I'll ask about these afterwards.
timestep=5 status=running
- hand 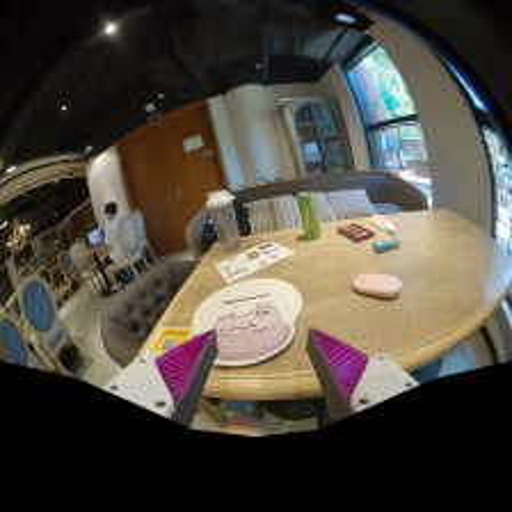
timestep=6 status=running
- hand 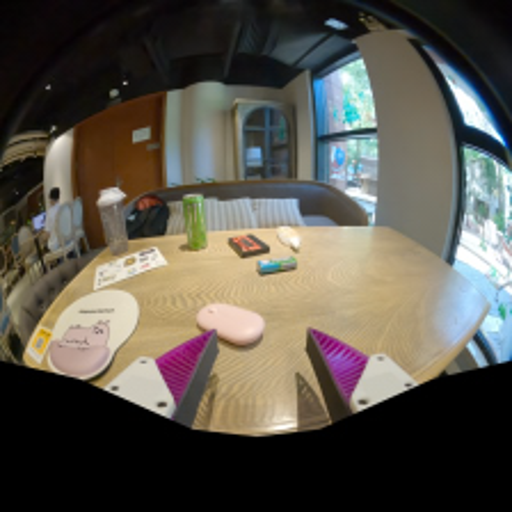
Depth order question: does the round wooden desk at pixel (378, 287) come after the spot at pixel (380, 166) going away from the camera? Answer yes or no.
No
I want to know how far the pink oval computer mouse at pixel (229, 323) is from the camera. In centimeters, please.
~26.4 centimetres
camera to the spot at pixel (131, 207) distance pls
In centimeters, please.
~138.9 centimetres
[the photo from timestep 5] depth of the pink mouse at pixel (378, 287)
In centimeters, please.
~32.6 centimetres
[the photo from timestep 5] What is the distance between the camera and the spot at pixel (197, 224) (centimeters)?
~151.0 centimetres
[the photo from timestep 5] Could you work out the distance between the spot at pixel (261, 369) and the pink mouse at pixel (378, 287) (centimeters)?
~25.7 centimetres
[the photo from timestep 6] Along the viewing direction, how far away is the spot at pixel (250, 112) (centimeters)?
~214.7 centimetres
